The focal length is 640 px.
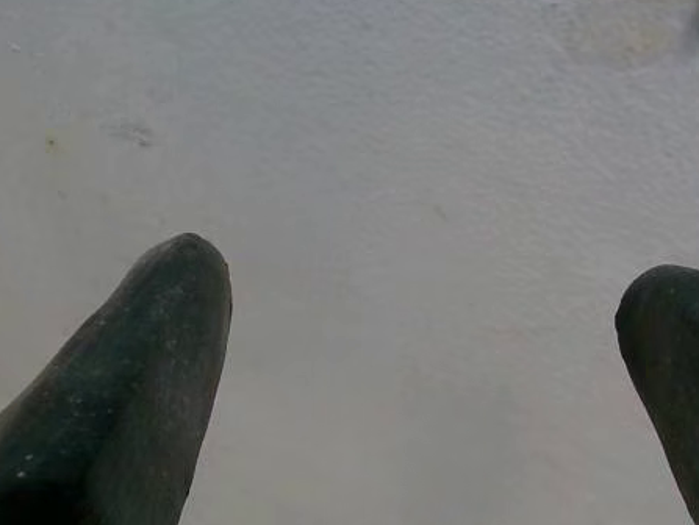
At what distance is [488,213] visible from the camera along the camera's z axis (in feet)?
0.980

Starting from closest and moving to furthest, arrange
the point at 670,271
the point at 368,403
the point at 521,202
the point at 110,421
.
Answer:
the point at 110,421 → the point at 670,271 → the point at 521,202 → the point at 368,403

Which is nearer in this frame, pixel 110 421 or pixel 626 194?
pixel 110 421

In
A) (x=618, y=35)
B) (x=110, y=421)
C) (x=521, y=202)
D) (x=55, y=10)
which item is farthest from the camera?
(x=55, y=10)

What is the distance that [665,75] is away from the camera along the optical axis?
0.751ft

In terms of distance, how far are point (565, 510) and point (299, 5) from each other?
0.337 m

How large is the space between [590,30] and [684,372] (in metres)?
0.189

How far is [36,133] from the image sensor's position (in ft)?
1.380

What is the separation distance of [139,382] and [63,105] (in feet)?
1.221

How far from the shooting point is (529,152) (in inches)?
10.68

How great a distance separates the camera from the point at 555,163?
269 millimetres

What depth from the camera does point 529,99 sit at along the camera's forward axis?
0.258 meters

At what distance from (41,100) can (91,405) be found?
1.275ft

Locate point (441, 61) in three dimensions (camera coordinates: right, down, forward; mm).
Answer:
(39, -85, 266)

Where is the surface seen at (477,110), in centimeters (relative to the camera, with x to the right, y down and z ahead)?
(5.5, -6.6, 27.1)

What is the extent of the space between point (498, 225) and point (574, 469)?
0.172 meters

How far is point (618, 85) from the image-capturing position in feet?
0.784

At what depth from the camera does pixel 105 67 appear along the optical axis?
0.357 metres

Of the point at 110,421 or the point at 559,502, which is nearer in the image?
the point at 110,421

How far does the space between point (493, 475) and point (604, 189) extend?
0.226 m

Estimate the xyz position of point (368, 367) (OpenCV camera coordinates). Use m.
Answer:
(0.012, 0.067, 0.404)

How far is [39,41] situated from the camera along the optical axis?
36.9 cm

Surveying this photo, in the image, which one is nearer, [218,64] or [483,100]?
[483,100]
